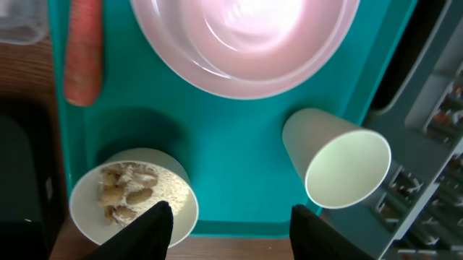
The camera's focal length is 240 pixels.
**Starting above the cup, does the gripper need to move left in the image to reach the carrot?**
yes

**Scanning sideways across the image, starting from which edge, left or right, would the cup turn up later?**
left

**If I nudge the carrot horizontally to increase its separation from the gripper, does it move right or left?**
left

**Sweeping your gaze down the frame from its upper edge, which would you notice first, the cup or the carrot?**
the carrot

